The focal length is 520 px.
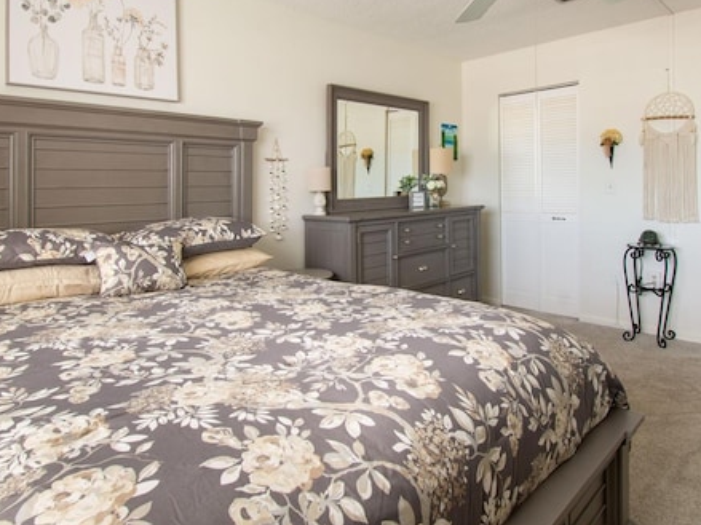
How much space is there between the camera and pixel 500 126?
16.9ft

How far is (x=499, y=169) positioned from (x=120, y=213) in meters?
3.66

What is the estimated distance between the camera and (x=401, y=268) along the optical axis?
400cm

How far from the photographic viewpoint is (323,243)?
3.80 metres

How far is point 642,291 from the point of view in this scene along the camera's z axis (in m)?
4.15

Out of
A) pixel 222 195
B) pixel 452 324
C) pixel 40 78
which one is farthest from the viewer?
pixel 222 195

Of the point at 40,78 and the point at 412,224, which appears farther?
the point at 412,224

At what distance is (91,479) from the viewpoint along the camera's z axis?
81 centimetres

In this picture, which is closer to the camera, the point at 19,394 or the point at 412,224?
the point at 19,394

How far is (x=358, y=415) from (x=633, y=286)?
395 cm

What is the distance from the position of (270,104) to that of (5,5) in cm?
158

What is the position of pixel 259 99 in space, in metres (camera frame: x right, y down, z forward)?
(-0.63, -1.14, 3.61)

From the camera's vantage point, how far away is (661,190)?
4027 mm

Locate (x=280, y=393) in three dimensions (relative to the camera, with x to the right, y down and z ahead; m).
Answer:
(-0.15, 0.28, 1.14)

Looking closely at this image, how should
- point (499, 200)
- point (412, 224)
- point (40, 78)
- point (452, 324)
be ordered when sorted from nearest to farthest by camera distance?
point (452, 324), point (40, 78), point (412, 224), point (499, 200)

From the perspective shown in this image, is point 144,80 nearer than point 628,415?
No

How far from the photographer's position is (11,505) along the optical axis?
77 centimetres

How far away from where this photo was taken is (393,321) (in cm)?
172

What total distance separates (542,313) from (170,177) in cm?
359

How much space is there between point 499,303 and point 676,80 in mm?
2547

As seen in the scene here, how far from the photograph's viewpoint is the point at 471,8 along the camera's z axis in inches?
104

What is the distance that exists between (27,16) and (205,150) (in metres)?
1.11

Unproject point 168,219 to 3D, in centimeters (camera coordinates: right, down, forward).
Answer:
(-109, -26, 317)
